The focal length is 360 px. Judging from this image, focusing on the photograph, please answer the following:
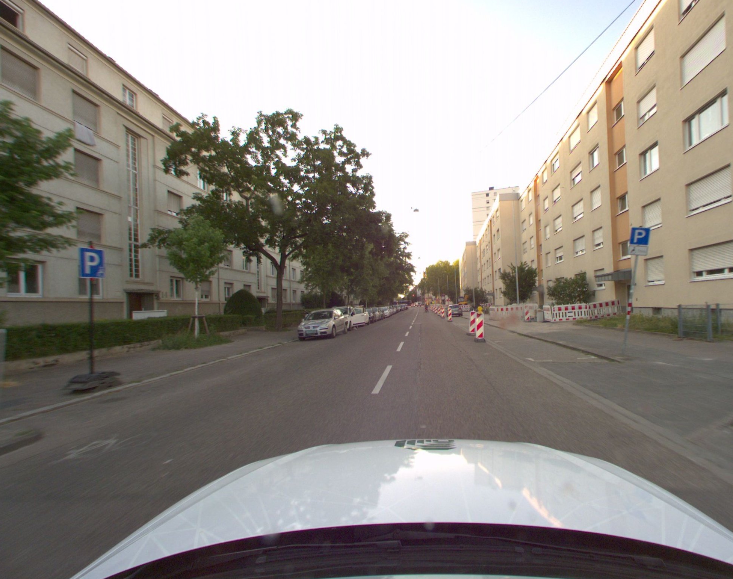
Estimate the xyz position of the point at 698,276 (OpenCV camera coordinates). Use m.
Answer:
(14.11, -0.57, 13.60)

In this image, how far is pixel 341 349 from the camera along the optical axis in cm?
1300

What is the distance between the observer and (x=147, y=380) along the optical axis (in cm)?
936

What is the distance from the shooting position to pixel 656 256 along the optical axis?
16.3m

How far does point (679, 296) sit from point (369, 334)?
14.8m

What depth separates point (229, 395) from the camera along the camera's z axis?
266 inches

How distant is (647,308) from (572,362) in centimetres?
1324

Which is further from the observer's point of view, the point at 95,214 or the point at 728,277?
the point at 95,214

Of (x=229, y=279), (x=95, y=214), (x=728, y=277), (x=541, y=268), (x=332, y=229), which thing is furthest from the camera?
(x=541, y=268)

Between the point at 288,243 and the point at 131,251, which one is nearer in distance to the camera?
the point at 288,243

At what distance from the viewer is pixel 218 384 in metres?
7.97

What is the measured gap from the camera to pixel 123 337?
1420 cm

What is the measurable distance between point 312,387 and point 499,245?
154ft

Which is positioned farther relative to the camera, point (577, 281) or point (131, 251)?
point (131, 251)

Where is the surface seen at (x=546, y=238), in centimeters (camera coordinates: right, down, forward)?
(1858, -519, 3525)

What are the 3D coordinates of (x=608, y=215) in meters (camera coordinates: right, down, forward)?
(15.38, -4.64, 21.22)

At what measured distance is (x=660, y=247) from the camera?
15853 mm

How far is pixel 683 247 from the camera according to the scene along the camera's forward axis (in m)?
14.2

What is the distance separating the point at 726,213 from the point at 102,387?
19596 millimetres

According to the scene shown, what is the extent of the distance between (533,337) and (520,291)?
756 inches

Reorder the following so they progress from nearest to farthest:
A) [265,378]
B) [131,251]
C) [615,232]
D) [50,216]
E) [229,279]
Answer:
[265,378] < [50,216] < [615,232] < [131,251] < [229,279]

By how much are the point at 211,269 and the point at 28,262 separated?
784 centimetres

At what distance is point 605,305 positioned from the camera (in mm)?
20334
